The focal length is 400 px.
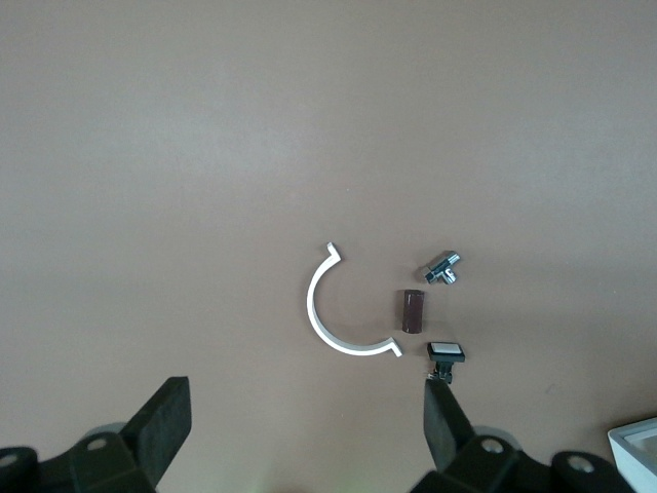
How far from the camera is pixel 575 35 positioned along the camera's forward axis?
545 mm

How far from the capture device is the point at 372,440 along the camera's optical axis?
2.114 feet

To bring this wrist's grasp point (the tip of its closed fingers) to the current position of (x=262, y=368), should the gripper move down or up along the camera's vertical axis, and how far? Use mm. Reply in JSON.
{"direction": "down", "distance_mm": 125}

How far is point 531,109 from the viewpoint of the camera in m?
0.561

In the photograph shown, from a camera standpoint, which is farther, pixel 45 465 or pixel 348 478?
pixel 348 478

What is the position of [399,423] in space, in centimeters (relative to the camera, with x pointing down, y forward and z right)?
(27.8, 63.8, 11.0)

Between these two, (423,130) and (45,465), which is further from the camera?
(423,130)

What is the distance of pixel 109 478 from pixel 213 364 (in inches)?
22.81

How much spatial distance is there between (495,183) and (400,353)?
0.287 m

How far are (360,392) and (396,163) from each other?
0.360 meters

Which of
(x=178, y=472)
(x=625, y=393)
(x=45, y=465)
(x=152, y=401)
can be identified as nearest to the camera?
(x=45, y=465)

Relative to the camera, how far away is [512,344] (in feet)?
2.006

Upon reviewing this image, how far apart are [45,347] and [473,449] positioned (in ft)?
2.452

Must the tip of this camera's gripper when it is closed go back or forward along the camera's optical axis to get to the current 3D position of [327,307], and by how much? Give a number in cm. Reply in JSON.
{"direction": "forward", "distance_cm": 45.1}

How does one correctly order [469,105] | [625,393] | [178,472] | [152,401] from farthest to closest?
[178,472], [625,393], [469,105], [152,401]

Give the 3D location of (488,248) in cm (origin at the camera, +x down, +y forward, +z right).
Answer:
(-0.4, 59.2, 23.3)

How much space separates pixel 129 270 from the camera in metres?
0.621

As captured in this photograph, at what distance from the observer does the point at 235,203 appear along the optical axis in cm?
59.8

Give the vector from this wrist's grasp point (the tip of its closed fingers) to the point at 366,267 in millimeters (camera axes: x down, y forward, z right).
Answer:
(-37, 439, 64)

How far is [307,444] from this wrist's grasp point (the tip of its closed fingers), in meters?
0.550

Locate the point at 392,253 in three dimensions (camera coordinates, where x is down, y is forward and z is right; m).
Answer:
(0.003, 0.599, 0.091)

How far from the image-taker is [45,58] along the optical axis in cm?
58.0

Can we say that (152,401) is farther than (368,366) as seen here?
No

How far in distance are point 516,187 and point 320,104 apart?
1.015 ft

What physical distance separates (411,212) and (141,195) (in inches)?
16.08

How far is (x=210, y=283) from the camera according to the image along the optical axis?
2.027 feet

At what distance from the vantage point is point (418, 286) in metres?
0.605
